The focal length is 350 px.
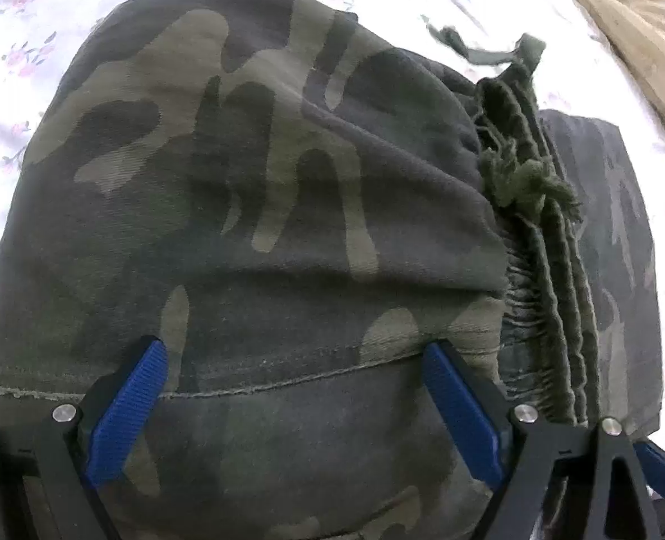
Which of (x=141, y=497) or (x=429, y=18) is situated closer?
(x=141, y=497)

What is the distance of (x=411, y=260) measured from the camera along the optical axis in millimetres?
109

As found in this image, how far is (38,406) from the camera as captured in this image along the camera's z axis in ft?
0.25

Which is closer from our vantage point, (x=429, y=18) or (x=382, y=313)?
(x=382, y=313)

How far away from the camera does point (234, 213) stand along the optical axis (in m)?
0.10

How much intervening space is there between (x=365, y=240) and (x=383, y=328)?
0.03 meters

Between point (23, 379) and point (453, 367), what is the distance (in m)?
0.14

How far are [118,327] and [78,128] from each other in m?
0.07

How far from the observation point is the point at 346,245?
10.7 cm

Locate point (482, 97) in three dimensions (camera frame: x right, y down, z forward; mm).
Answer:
(77, -83, 145)

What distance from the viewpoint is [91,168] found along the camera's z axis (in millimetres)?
89

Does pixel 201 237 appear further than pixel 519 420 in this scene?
Yes

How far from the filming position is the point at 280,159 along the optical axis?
104mm

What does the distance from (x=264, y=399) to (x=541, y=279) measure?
0.12m

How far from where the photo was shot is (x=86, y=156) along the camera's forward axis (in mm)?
89

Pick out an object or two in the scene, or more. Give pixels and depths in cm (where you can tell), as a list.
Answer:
- floral bed sheet [29, 12]
- ribbed waistband [539, 247]: 13.0 cm

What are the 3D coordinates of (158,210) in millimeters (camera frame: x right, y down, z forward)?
(-54, -18, 97)

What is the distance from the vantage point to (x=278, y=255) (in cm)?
10.3
